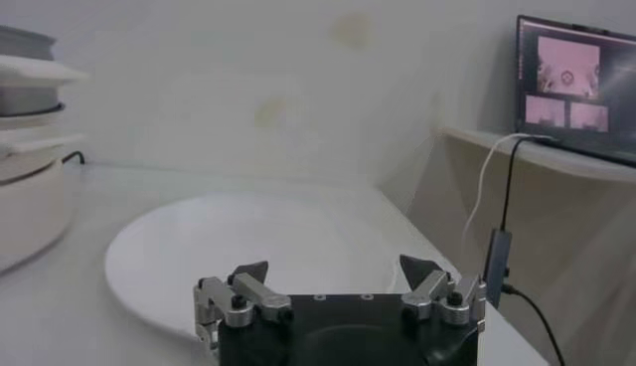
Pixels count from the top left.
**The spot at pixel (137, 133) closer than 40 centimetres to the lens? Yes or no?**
No

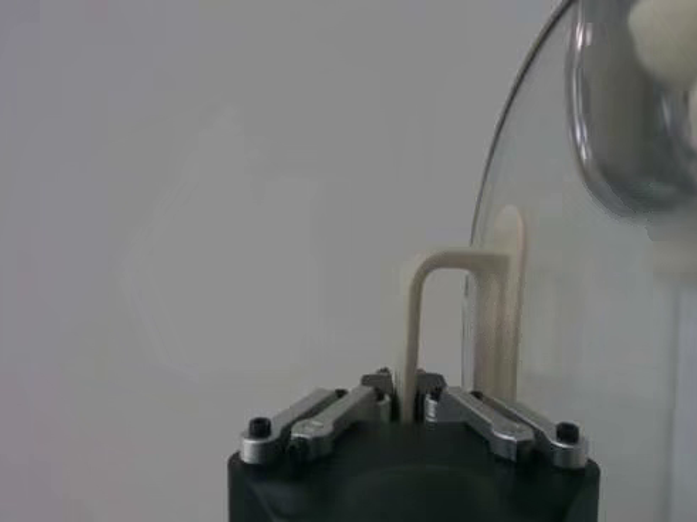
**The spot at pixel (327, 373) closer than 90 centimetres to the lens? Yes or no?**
Yes

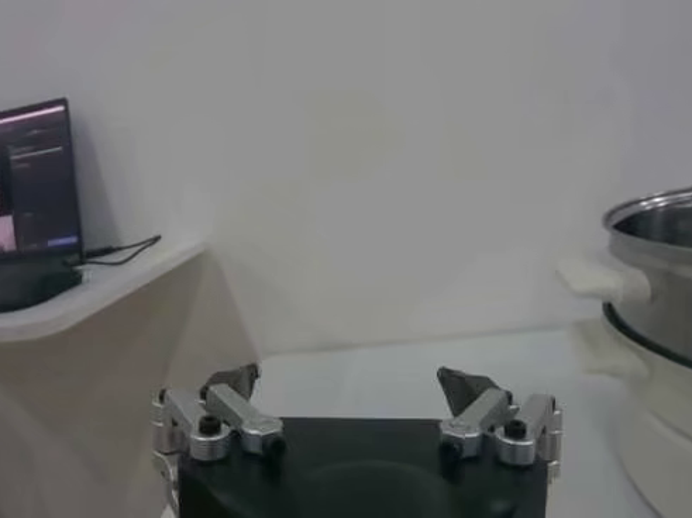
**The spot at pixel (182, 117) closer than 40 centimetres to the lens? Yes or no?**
No

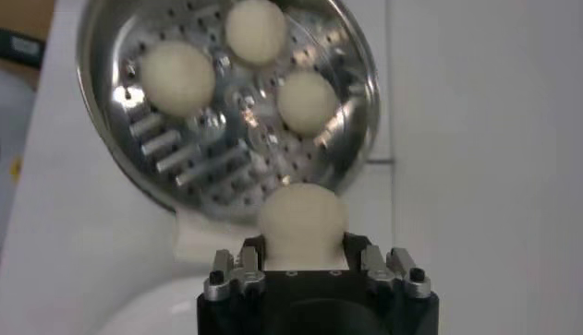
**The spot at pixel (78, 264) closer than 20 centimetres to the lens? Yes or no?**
No

